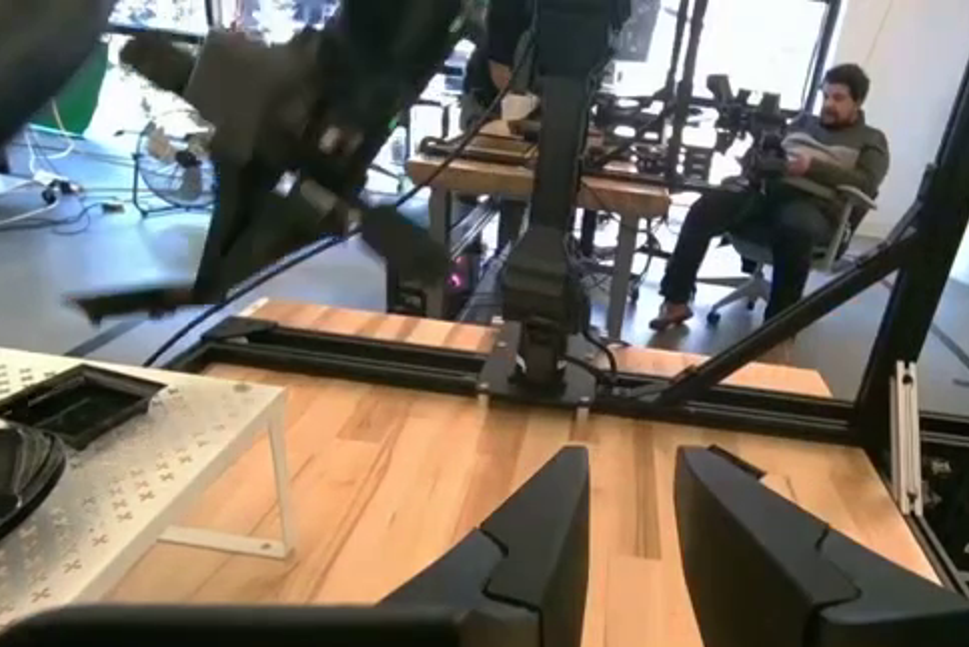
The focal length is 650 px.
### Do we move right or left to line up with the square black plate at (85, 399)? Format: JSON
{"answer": "left"}

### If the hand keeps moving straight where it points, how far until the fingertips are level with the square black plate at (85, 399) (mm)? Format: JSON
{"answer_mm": 245}

